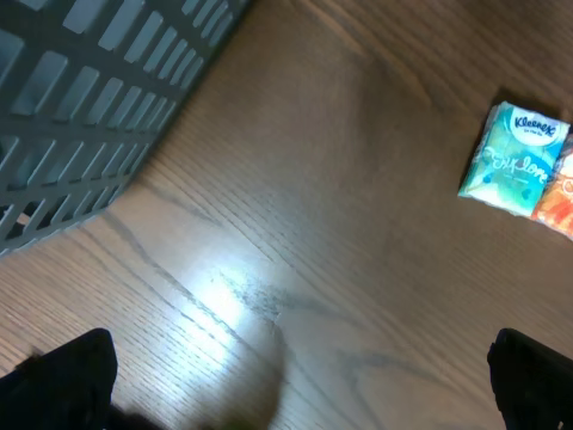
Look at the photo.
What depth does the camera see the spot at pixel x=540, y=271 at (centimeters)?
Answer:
~31.2 centimetres.
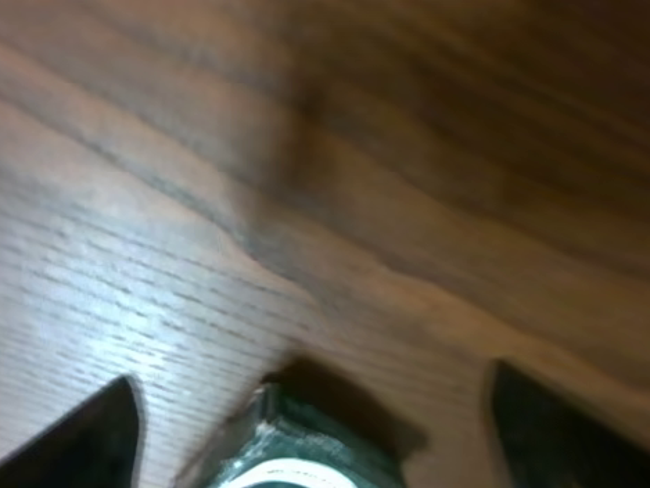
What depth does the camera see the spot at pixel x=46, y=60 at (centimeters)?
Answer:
~11.4 centimetres.
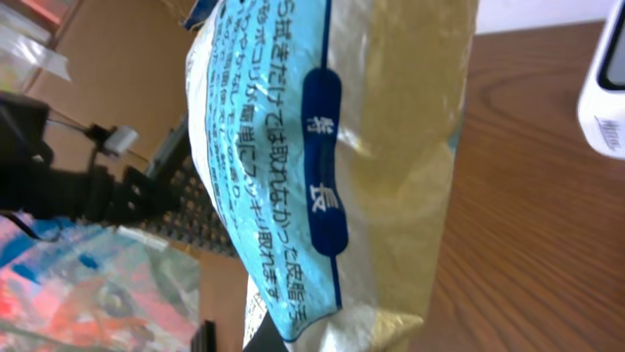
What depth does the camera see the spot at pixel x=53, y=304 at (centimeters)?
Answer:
~93.3 centimetres.
